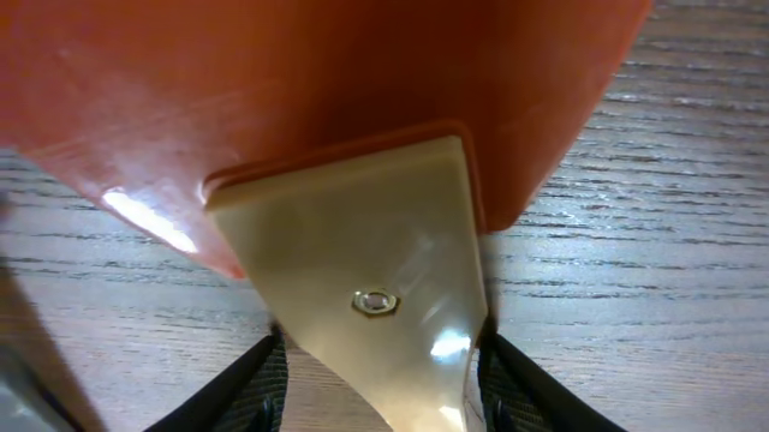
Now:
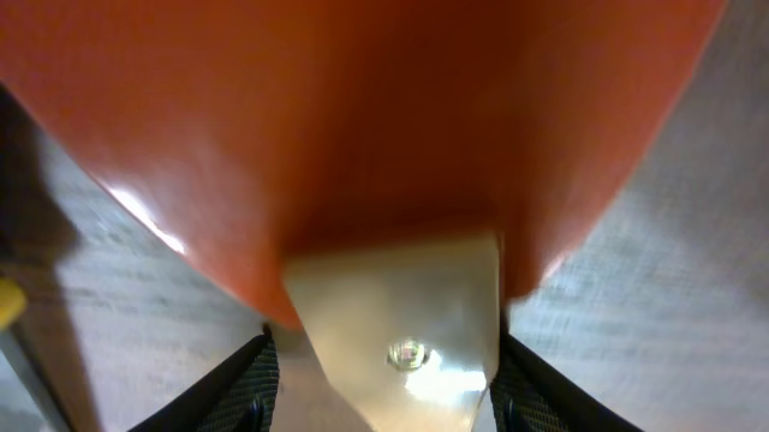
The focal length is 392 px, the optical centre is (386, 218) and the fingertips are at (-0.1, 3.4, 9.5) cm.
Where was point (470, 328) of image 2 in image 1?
[444, 264]
